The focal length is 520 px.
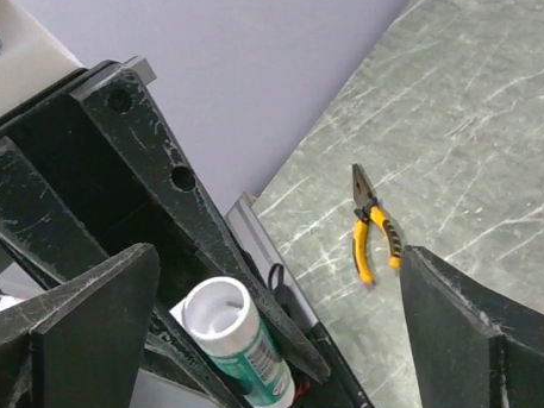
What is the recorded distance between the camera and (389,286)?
54.7cm

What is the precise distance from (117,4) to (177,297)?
19.47 inches

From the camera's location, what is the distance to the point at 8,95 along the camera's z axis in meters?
0.175

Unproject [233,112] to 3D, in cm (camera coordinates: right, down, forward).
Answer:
(-5.2, -12.8, 72.2)

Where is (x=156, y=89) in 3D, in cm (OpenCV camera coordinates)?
(-14.7, -14.7, 66.9)

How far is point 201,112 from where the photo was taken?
2.314ft

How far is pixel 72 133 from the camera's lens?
0.177 metres

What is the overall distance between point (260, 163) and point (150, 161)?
0.608 m

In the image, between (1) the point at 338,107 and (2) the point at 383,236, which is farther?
(1) the point at 338,107

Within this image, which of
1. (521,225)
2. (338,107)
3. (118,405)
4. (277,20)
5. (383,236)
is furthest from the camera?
(338,107)

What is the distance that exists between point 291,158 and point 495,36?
0.324 meters

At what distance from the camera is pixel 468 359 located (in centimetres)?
8.6

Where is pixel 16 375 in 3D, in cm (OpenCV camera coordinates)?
(-3.7, 2.5, 7.7)

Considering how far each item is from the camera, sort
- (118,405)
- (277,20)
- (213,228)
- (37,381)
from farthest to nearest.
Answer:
(277,20) → (213,228) → (118,405) → (37,381)

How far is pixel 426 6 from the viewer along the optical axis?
2.195 feet

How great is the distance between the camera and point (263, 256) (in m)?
0.720

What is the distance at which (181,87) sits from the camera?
2.224 ft

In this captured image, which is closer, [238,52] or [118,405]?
[118,405]

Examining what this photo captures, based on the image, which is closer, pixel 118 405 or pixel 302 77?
pixel 118 405

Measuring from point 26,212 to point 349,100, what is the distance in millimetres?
602

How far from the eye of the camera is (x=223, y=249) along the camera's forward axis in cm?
17.6

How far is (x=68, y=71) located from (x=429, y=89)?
1.674 ft

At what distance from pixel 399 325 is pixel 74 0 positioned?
1.632ft
